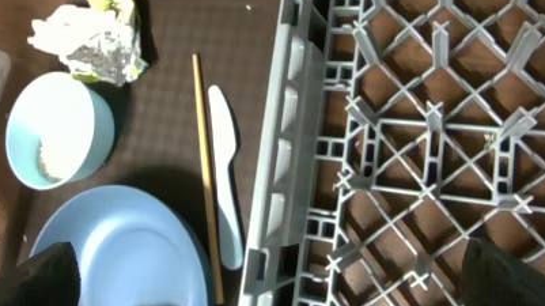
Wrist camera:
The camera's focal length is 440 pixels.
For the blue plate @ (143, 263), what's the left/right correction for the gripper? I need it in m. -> 0.128 m to the left.
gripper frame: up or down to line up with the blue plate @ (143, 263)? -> Down.
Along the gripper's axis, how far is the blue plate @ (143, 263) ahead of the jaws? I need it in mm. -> ~259 mm.
